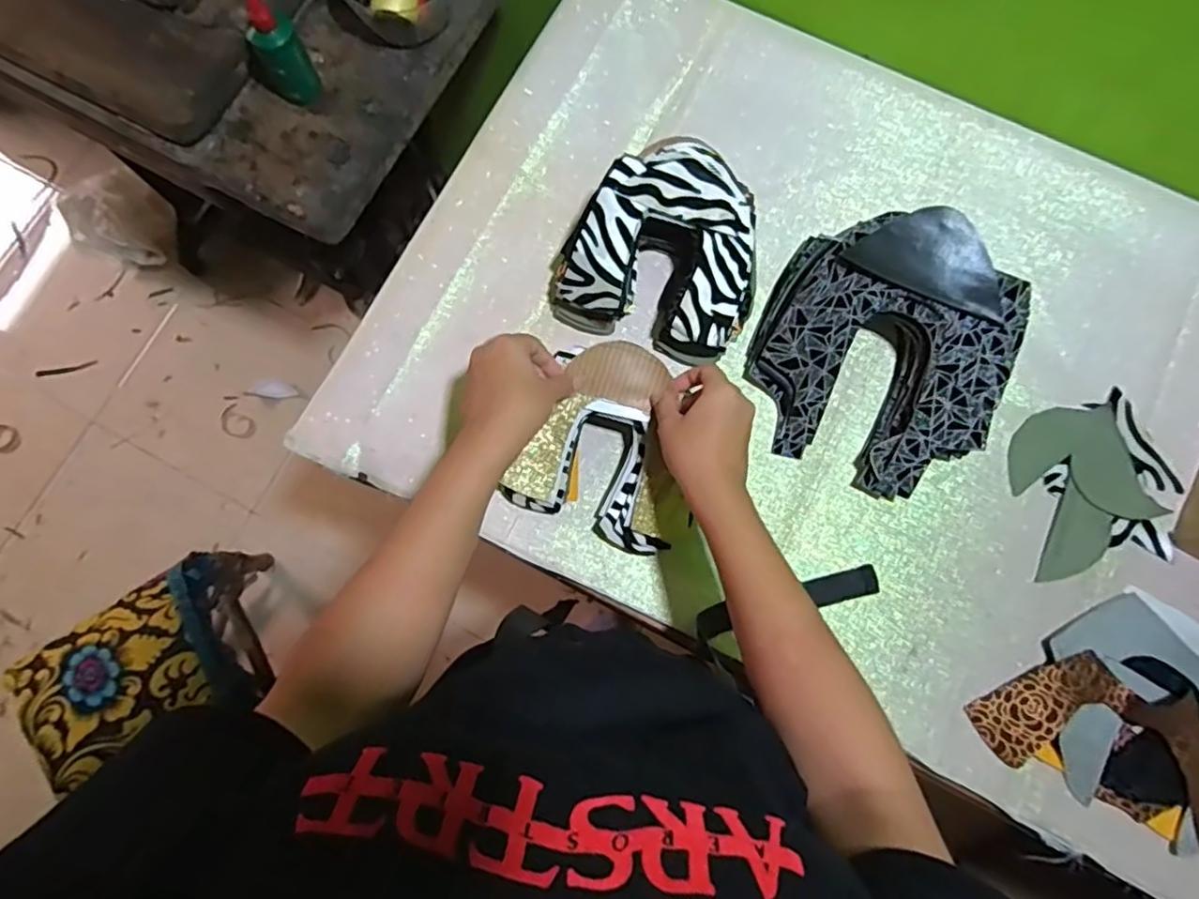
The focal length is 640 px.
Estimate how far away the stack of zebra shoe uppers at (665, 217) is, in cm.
57.2
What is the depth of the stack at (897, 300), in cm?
54.8
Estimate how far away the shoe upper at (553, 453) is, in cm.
54.9
